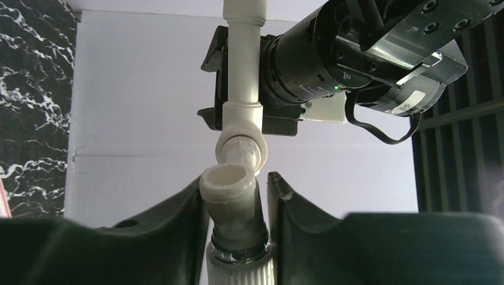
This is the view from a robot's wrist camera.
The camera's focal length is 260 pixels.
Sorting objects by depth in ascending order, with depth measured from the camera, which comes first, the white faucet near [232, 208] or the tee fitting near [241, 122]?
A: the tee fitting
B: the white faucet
B
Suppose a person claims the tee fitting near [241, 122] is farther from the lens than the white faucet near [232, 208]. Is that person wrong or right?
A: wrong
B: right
B
